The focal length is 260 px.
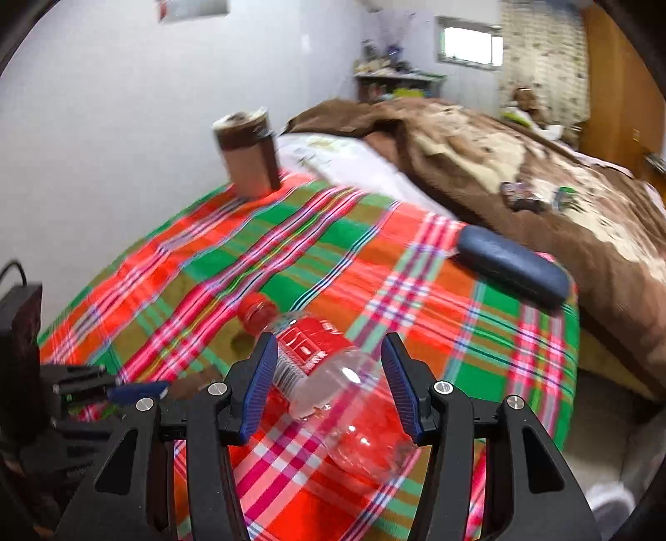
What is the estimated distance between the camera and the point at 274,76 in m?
1.206

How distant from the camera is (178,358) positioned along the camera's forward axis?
0.196 metres

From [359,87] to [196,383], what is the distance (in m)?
2.552

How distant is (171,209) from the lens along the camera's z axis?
1.093 m

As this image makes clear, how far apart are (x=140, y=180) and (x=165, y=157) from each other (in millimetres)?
163

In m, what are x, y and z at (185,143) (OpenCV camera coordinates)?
(-0.692, -0.655, 1.002)

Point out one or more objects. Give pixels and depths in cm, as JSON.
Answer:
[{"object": "bottle", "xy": [329, 375], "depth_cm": 12.9}]

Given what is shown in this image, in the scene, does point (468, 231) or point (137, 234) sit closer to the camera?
point (468, 231)

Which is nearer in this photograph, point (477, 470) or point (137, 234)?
point (477, 470)

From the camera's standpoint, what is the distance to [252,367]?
89mm

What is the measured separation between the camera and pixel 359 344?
19.7 centimetres

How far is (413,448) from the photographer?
0.440 ft

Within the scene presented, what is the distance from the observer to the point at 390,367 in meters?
0.102

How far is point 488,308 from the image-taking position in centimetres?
20.5

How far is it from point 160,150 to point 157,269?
101.6 cm

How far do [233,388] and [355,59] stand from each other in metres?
2.582

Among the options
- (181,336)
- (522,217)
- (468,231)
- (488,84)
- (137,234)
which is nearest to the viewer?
(181,336)

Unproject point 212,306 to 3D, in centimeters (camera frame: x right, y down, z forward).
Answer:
(-11.3, 3.0, 23.6)
